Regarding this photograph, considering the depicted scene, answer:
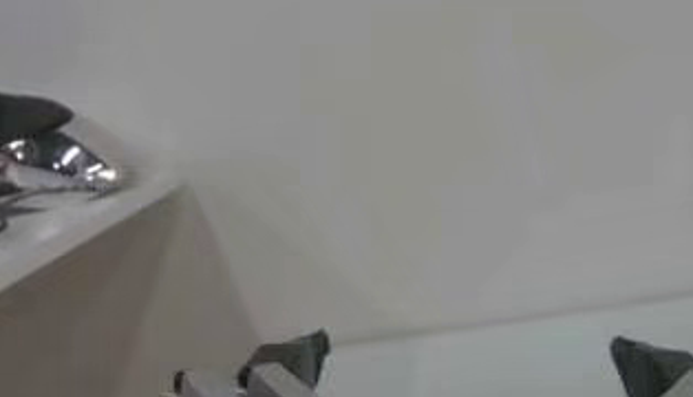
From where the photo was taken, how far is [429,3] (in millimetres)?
673

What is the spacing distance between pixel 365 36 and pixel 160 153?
9.41 inches

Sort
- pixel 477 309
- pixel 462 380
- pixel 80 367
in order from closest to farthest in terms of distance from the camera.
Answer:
pixel 462 380 → pixel 477 309 → pixel 80 367

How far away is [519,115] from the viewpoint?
26.60 inches

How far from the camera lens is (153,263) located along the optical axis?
2.567 ft

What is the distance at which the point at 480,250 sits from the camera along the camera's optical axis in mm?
709

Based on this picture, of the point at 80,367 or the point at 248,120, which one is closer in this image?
the point at 248,120

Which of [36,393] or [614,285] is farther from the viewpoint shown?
[36,393]

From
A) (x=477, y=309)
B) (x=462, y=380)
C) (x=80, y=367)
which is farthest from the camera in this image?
(x=80, y=367)

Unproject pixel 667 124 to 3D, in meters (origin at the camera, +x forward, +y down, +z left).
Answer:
(0.650, -0.069, -0.302)

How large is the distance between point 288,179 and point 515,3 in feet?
0.912

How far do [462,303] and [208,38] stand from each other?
14.12 inches

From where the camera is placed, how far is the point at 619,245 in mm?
681

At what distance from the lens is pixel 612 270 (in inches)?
27.02

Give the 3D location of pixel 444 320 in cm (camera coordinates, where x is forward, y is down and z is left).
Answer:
(73.4, 12.4, -10.1)

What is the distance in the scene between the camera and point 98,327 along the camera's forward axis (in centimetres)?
81.0

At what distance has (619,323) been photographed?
2.200 feet

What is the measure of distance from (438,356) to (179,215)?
296mm

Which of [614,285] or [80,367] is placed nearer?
[614,285]

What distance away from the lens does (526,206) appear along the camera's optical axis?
0.691 metres

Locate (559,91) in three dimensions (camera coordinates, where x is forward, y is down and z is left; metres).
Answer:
(0.664, -0.100, -0.201)

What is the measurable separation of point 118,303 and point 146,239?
7.9 cm

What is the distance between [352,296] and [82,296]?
0.942ft
